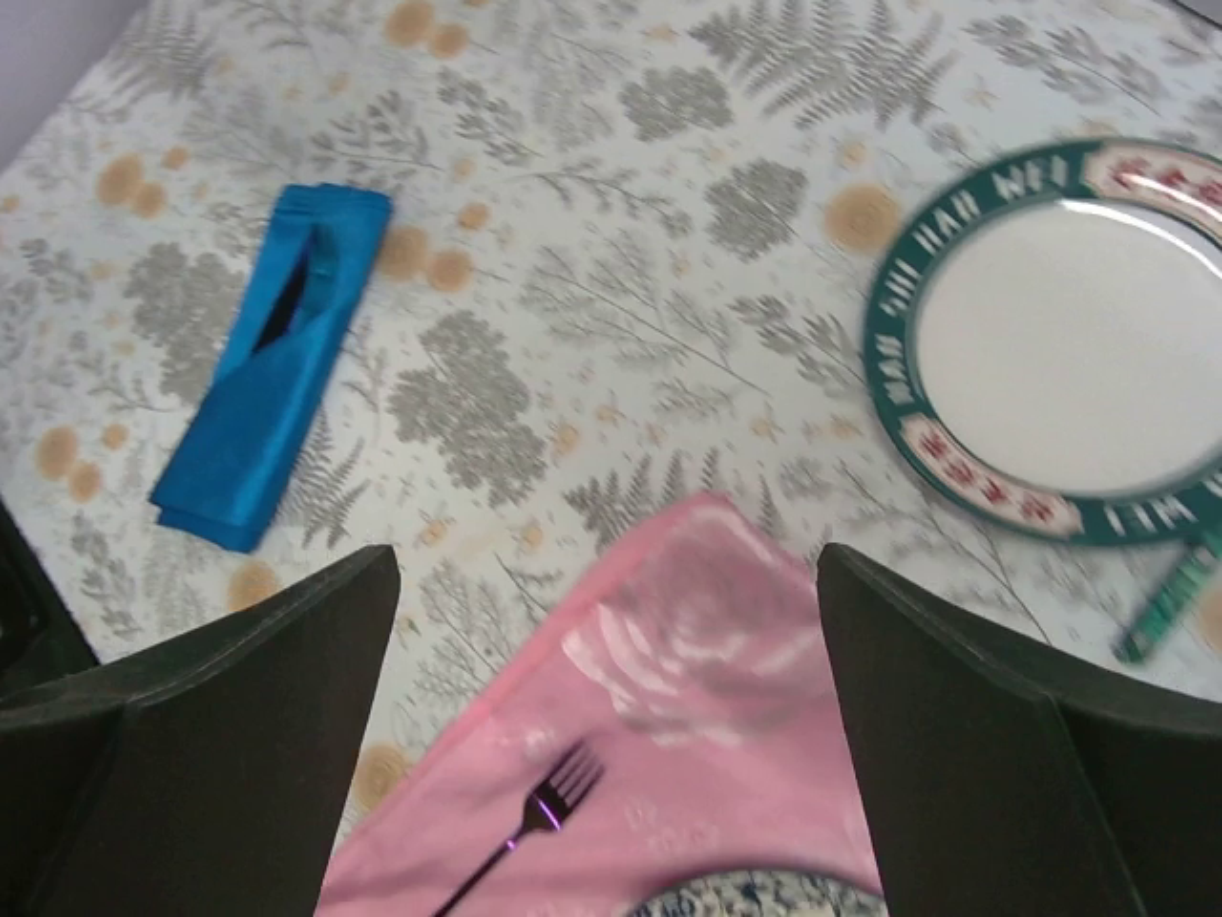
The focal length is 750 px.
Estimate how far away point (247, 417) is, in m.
0.474
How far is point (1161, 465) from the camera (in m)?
0.336
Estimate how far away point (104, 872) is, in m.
0.067
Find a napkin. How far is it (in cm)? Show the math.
Position in the image: (222, 482)
Edge pixels: (199, 535), (348, 188)
Span in the image = √((348 − 199)² + (535 − 188)²) = 378 px
Physical span ≈ 24.6 cm
Distance from the camera = focal length × physical span ÷ span in the image = 750 × 24.6 ÷ 378 = 48.8 cm
